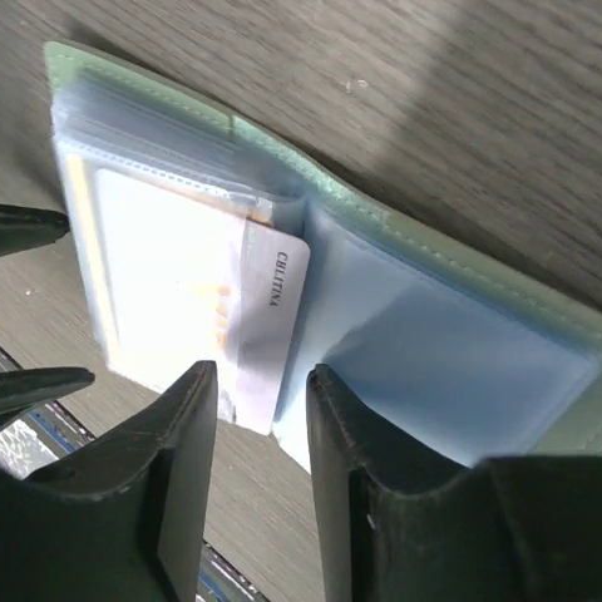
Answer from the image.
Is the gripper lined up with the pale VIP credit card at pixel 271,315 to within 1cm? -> nope
